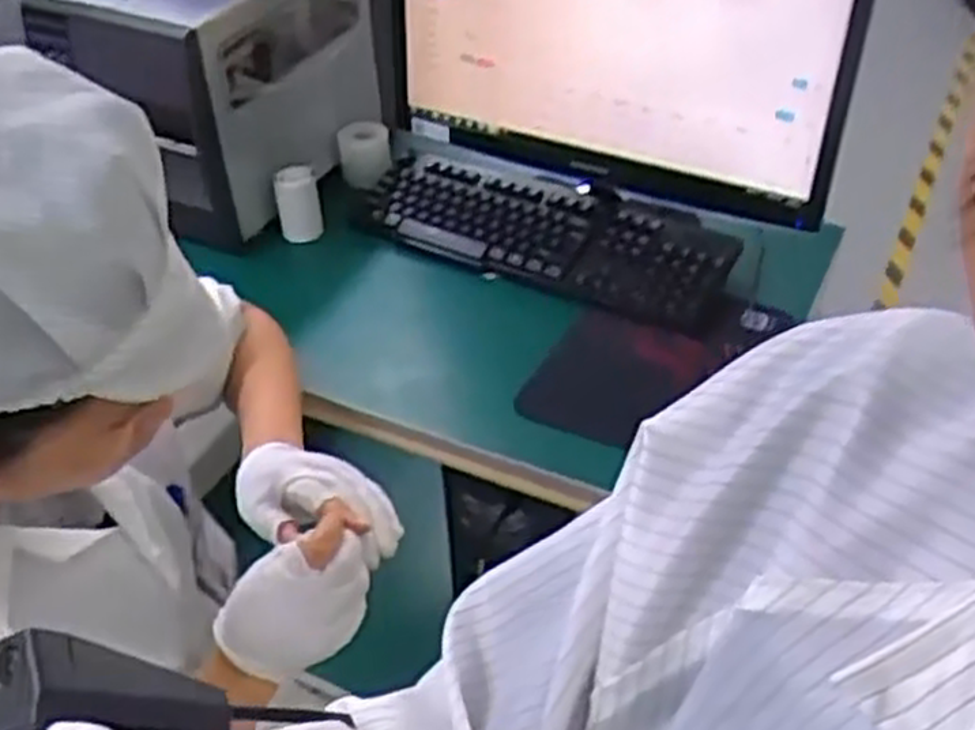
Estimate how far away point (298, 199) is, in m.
1.202
